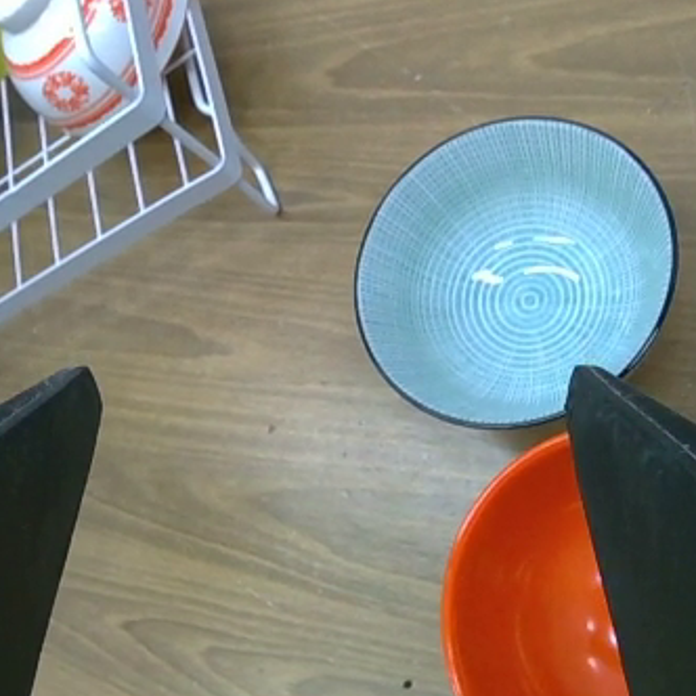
Q1. Holding the gripper in place, does the orange bowl at <535, 632> have to shift left to align with it horizontally? Return JSON.
A1. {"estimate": true}

Q2. Measured directly from the gripper's fingertips, is the pale teal bowl at <518, 275> more than 30 centimeters away? Return JSON.
A2. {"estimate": false}

Q3. Picture-wise, is the orange bowl at <535, 632> up or down from the pale teal bowl at <518, 275>? Return JSON.
A3. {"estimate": "down"}

